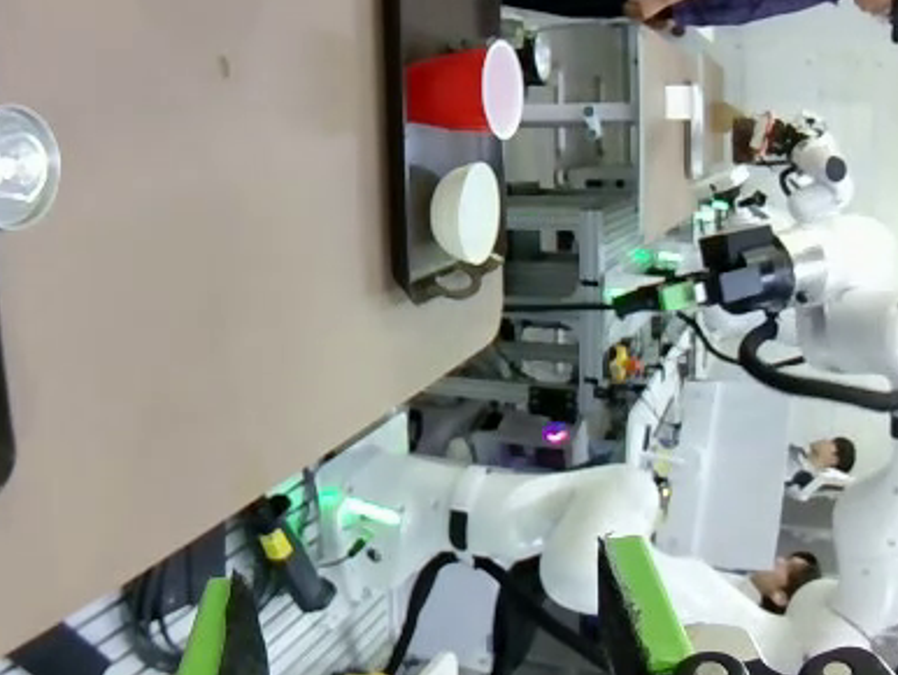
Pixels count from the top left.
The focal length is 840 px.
the red cup at (468, 89) width across	9.2 centimeters.
